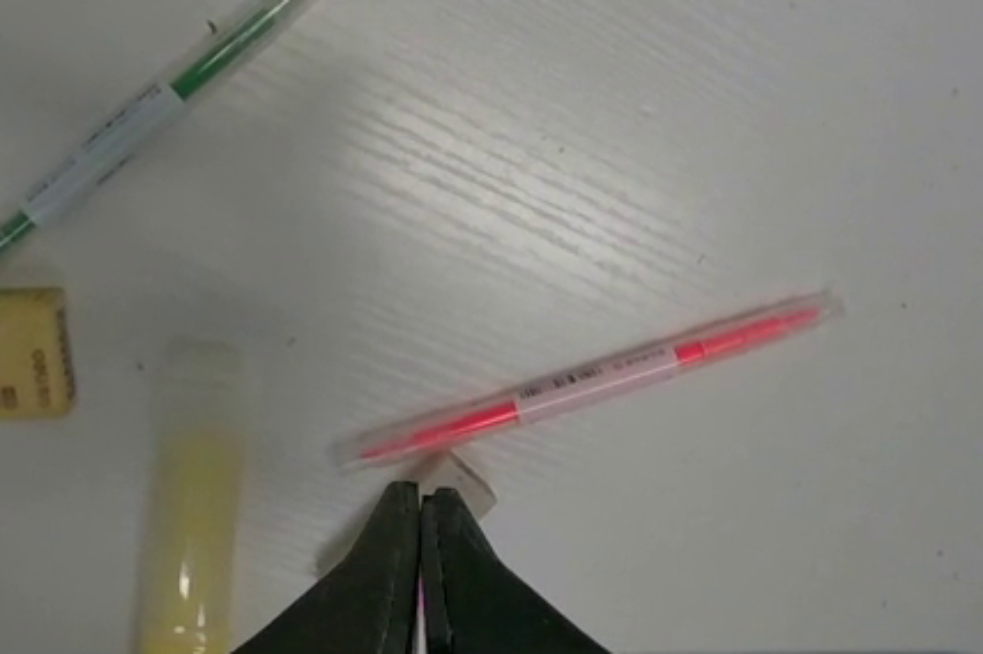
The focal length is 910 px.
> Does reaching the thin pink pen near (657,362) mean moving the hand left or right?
right
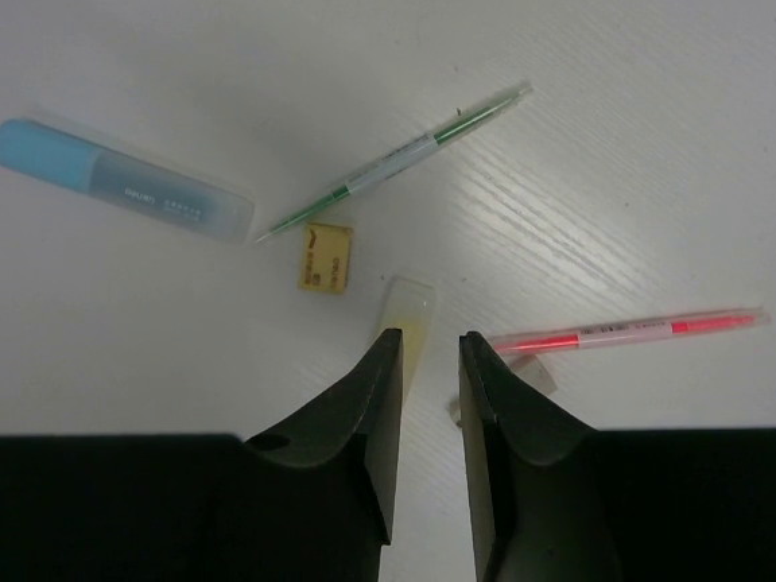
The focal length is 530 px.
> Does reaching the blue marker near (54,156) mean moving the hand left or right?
left
